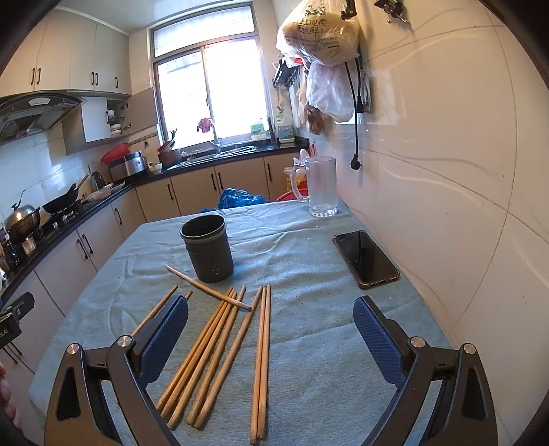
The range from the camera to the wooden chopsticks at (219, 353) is 23.4 centimeters.
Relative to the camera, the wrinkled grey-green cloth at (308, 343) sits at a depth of 23.9 centimeters.
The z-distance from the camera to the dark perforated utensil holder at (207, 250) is 33.2 centimeters.
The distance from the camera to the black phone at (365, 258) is 35.6 centimeters.
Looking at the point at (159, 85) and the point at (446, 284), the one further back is the point at (159, 85).
